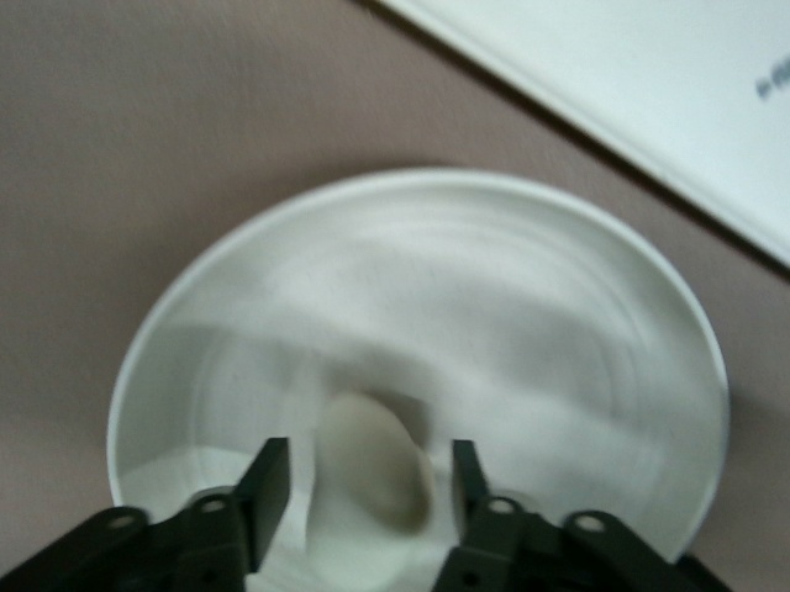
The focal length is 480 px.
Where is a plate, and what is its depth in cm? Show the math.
Position in the image: (503, 313)
Opposite edges: (117, 379), (725, 379)
Size in the image = 725 - 117 = 608 px
Real size ~ 20.6 cm
Distance = focal length * real size / size in the image = 480 * 20.6 / 608 = 16.3 cm
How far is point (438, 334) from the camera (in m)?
0.164
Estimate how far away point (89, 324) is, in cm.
15.4
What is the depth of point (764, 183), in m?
0.151
